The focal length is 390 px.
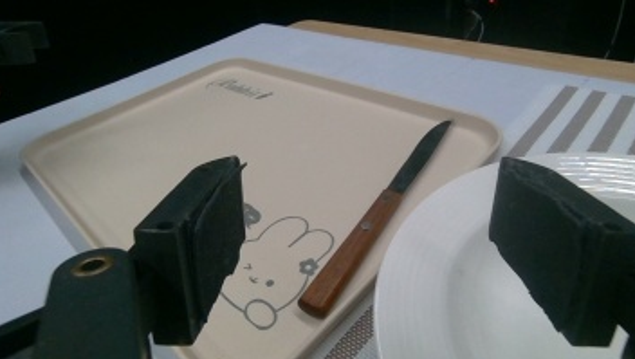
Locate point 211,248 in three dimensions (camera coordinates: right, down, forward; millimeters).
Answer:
(-21, 14, 79)

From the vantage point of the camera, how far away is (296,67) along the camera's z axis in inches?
19.37

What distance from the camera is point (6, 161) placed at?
40.5 centimetres

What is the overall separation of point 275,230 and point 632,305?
8.24 inches

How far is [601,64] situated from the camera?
0.409 meters

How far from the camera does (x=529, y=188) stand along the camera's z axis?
84 millimetres

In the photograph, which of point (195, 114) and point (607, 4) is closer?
point (195, 114)

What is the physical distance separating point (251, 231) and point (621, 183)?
8.47 inches

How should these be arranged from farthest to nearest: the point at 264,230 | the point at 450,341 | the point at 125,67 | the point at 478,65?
the point at 125,67
the point at 478,65
the point at 264,230
the point at 450,341

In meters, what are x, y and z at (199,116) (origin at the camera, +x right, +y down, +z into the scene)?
(-0.123, -0.066, 0.416)

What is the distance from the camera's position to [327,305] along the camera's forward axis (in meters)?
0.197

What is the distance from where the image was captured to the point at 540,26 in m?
1.557

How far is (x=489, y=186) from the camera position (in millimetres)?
211

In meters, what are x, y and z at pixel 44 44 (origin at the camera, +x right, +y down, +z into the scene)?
(-0.248, -0.123, 0.365)

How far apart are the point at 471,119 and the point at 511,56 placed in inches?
8.40

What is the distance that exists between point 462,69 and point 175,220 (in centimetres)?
40.5

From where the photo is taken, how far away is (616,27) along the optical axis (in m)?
1.318

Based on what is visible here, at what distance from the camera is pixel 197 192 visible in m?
0.080

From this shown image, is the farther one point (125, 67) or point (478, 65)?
point (125, 67)

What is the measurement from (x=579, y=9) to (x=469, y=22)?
46.4 centimetres

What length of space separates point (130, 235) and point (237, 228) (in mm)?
218

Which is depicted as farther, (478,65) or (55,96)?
(55,96)

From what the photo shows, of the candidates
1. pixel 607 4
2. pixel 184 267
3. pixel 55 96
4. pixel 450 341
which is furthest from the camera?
pixel 607 4
